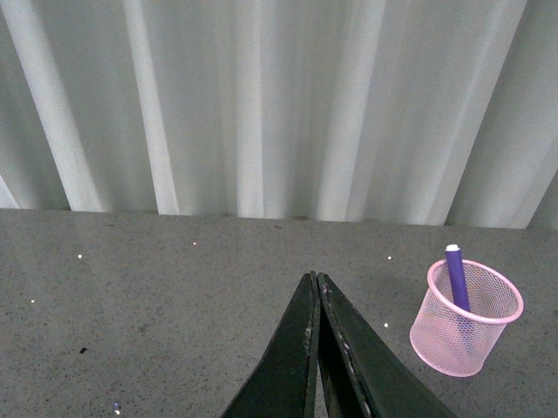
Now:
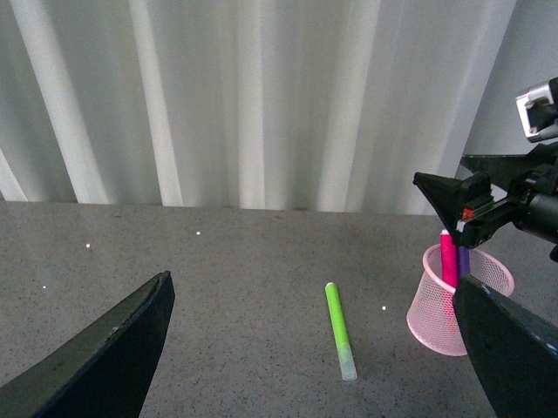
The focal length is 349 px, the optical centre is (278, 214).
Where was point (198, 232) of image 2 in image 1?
[194, 243]
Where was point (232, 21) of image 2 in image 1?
[230, 25]
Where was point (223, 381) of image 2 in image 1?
[218, 406]
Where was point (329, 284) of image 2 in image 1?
hidden
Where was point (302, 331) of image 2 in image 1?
hidden
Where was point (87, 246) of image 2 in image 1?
[79, 256]
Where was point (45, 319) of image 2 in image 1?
[32, 336]
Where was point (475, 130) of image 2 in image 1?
[480, 138]
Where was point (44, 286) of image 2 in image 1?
[32, 301]
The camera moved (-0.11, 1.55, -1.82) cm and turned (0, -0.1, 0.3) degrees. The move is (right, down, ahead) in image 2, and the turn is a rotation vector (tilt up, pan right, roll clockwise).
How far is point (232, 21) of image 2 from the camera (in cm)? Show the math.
Match in image 1: (230, 25)
Lens distortion: small
With the camera's turn undone = (230, 25) rotated by (0, 0.1, -0.3) degrees = (230, 25)
Parallax in y = 25 - 21 = 4 px, too small to triangulate
Depth: about 49.7 cm
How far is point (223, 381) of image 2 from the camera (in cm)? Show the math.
Match in image 1: (218, 406)
Lens distortion: small
With the camera's turn undone = (218, 406) rotated by (0, 0.1, -0.3) degrees = (220, 406)
Parallax in y = 406 - 381 = 25 px
Pixels from centre = 406 - 214 = 192 px
Depth = (focal length * move down - pixels from centre * move ahead) / parallax = (349 * 1.55 - 192 * (-1.82)) / 25 = (540.95 - (-349.44)) / 25 = 890.39 / 25 = 35.6 cm
